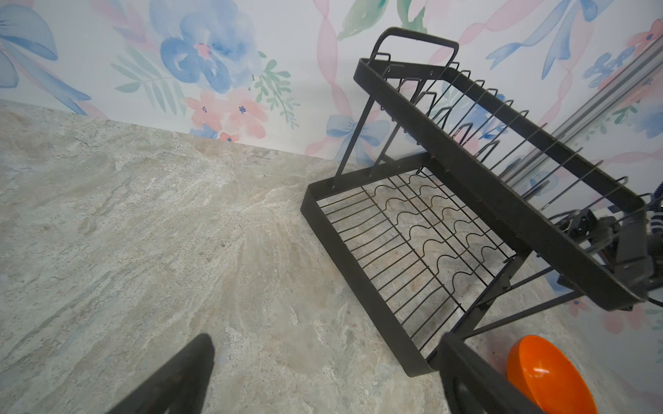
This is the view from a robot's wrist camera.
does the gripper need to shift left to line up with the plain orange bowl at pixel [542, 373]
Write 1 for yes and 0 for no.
0
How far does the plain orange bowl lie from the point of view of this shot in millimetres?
The plain orange bowl sits about 348 millimetres away.
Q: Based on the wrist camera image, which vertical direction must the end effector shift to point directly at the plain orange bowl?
Camera frame says down.
